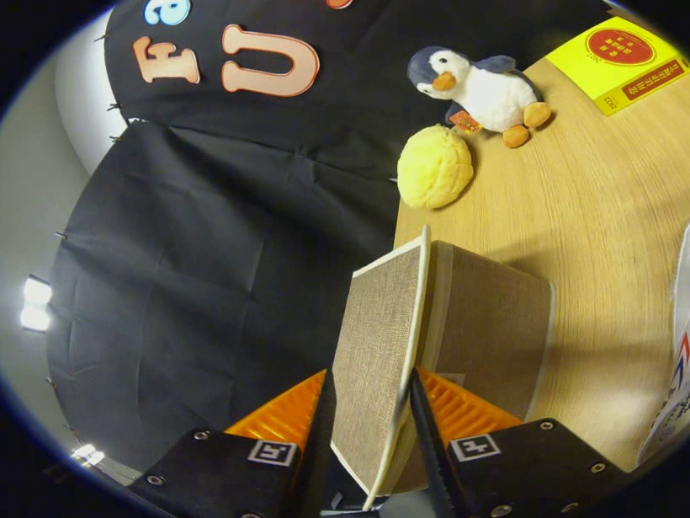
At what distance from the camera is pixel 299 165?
3.148 feet

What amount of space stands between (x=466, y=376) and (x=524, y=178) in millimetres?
317

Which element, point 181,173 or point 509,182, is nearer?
point 509,182

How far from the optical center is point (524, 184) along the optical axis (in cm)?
31.4

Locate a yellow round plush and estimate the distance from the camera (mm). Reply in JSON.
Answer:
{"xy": [434, 167], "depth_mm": 404}

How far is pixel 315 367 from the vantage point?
867mm

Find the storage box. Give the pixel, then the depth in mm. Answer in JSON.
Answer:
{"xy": [491, 323], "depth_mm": 195}

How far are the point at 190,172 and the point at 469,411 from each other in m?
1.158

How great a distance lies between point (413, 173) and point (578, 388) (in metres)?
0.426

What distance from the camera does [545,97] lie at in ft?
0.880

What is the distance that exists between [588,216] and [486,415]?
0.907 ft

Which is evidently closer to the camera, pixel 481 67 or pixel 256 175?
pixel 481 67

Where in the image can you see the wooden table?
[602, 189]

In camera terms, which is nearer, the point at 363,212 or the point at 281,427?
the point at 281,427

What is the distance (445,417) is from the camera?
0.086 metres

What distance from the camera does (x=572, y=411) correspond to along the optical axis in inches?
6.24

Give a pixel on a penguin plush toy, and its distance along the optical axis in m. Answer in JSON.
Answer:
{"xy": [484, 92], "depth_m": 0.283}

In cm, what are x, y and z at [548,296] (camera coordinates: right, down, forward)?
(21.5, 4.7, 23.5)

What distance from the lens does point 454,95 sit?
31.5 cm

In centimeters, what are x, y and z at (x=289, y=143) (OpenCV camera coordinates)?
(-21.7, -50.1, 95.6)

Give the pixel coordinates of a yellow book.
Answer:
[619, 61]

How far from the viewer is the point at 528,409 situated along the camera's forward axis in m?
0.205
